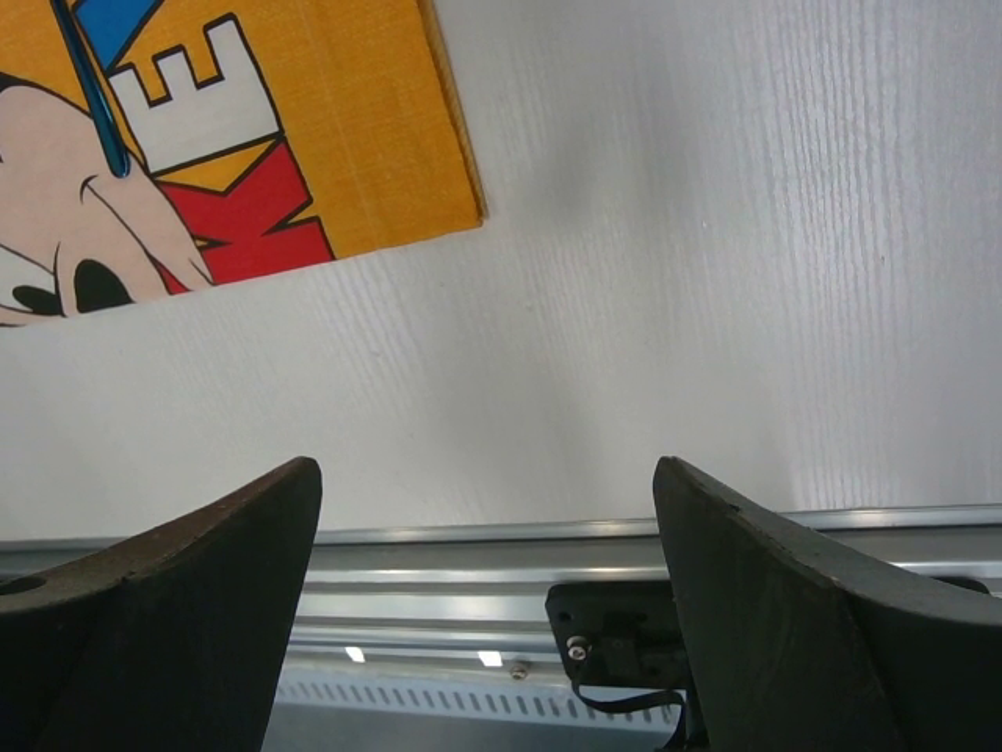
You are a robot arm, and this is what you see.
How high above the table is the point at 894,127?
Its height is 0.0 cm.
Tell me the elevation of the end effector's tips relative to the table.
The tips are 11.5 cm up.
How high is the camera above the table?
The camera is at 23.0 cm.
